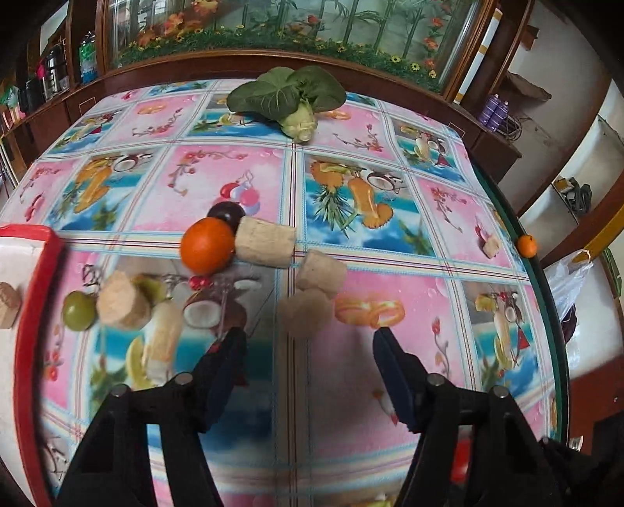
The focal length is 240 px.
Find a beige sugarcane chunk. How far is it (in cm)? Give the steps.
Pixel: (265, 243)
Opposite edges: (235, 236), (293, 250)
Size in the image = √((293 - 235)² + (250 - 236)²) = 60 px
Actual size ≈ 3.5 cm
Distance = focal length · actual size / size in the image = 240 · 3.5 / 60 = 14.0 cm
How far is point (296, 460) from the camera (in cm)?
10.0
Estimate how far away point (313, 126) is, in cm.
22.7
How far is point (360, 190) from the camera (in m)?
0.222
